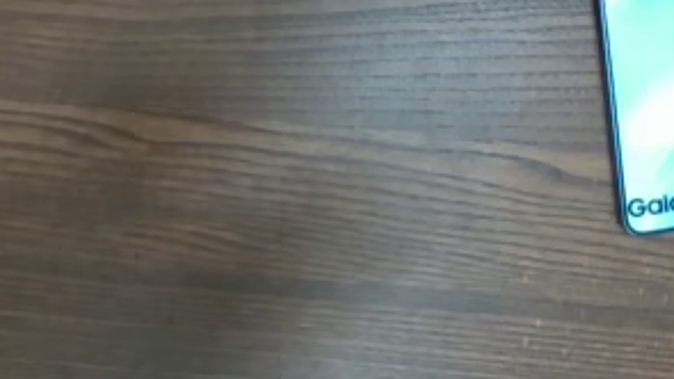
Please tell me the depth of point (236, 202) as seen from the camera.
A: 172 mm
B: 348 mm

B

Point (179, 234) — depth?
A: 348 mm
B: 196 mm

A

What is the distance between the camera and point (26, 69)?
A: 336 mm
B: 34 mm
C: 156 mm
D: 72 mm

A

What is the true 3D distance from point (549, 206) to point (236, 202)?
A: 23 mm
B: 80 mm
C: 149 mm
D: 42 mm

C

Distance of point (549, 206) from camera < 700 mm?
A: No
B: Yes

B

